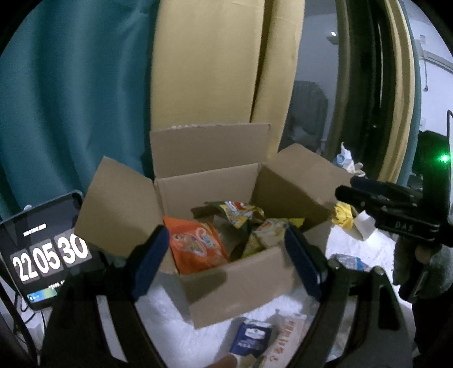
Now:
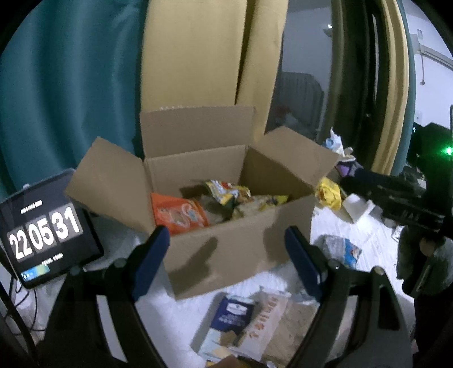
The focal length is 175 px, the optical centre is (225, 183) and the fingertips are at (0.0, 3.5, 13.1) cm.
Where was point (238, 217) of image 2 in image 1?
[255, 244]
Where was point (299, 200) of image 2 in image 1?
[317, 227]
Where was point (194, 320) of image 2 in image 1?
[213, 345]
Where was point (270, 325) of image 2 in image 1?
[289, 348]
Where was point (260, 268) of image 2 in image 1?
[277, 293]
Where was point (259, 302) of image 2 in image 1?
[276, 326]
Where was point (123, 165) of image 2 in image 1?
[133, 187]
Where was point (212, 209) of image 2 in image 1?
[226, 231]
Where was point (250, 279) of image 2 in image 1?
[268, 304]
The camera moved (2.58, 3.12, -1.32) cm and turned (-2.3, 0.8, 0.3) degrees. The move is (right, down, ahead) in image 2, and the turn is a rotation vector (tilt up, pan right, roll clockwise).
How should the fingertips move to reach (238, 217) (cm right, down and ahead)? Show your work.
In image 1: (255, 244)
Lens distortion: too large to triangulate
Depth by eye ~ 30.5 cm
Right of the camera = (x - centre x) * depth / focal length = (238 - 225) * 30.5 / 175 = 2.3 cm
Down from the camera = (y - centre y) * depth / focal length = (217 - 183) * 30.5 / 175 = 5.9 cm
Offset = (right, down, depth) - fingertips = (2.3, 5.9, 30.5) - (0.0, 3.5, 13.1) = (2.3, 2.4, 17.4) cm
Between the fingers? no
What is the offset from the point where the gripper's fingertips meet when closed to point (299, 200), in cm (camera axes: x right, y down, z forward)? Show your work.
In image 1: (317, 227)
Lens distortion: too large to triangulate
Depth by eye ~ 25.9 cm
Right of the camera ~ 11.8 cm
Down from the camera ~ 2.8 cm
Offset = (right, down, depth) - fingertips = (11.8, 2.8, 25.9) - (0.0, 3.5, 13.1) = (11.8, -0.7, 12.8) cm
Between the fingers? no
